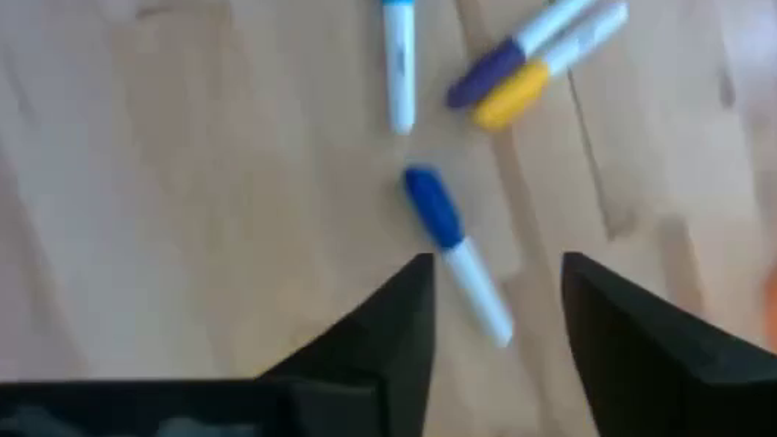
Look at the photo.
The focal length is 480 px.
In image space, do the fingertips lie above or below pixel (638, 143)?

below

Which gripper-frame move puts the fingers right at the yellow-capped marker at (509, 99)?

1.0 cm to the right, then 2.4 cm up, then 11.1 cm forward

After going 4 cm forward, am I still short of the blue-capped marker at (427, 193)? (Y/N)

Y

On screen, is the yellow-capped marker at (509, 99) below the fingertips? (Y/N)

N

